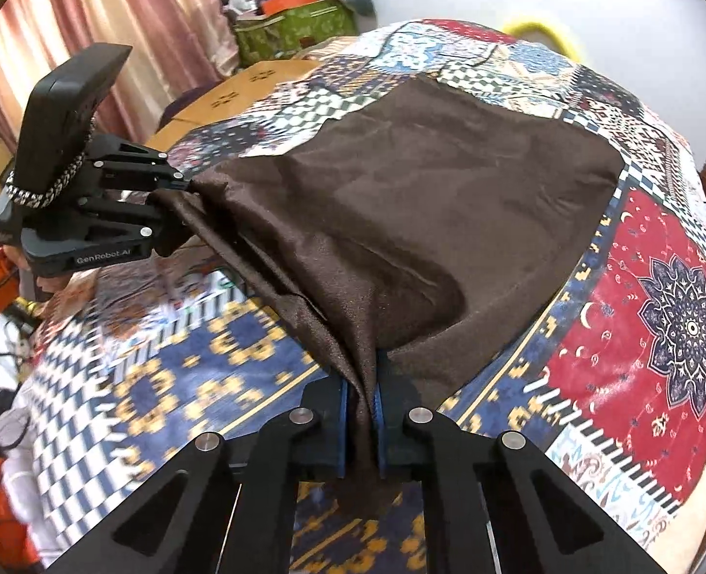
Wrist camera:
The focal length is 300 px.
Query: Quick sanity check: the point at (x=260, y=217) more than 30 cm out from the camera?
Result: no
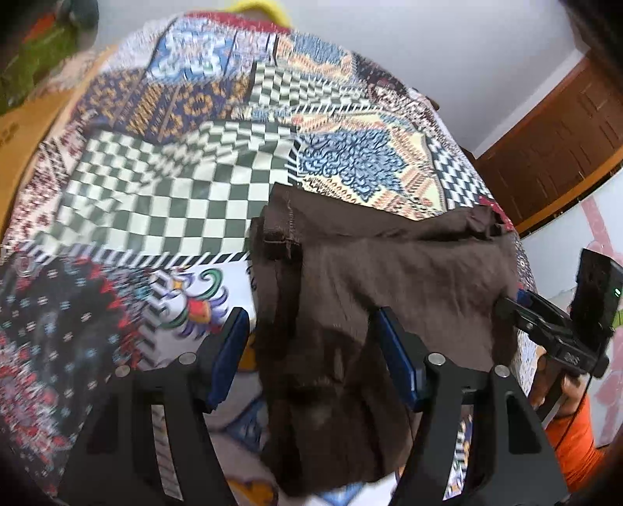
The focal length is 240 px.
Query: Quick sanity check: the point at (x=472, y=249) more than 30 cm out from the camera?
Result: no
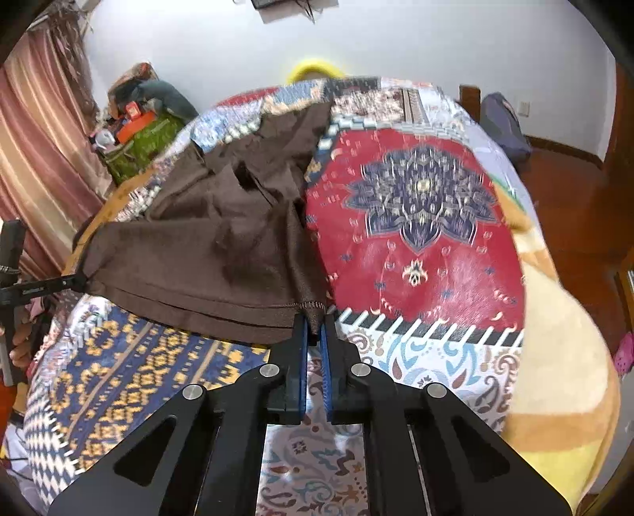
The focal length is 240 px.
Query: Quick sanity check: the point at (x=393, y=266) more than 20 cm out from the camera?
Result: no
